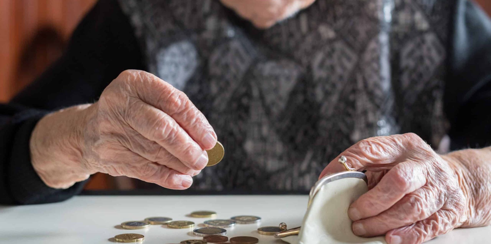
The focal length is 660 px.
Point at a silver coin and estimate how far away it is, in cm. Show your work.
Position in the image: (219, 223)
Edges: (202, 223), (235, 223)
Apparent span = 235 - 202 = 33 px
Actual span ≈ 2.5 cm
Depth = focal length · actual span / apparent span = 660 · 2.5 / 33 = 50.0 cm
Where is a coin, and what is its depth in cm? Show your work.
Position in the image: (209, 232)
Edges: (192, 232), (226, 231)
Apparent span = √((226 - 192)² + (232 - 231)²) = 34 px
Actual span ≈ 2.5 cm
Depth = focal length · actual span / apparent span = 660 · 2.5 / 34 = 48.5 cm
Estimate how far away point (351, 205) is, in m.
0.456
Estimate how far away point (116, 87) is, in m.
0.483
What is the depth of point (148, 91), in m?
0.469
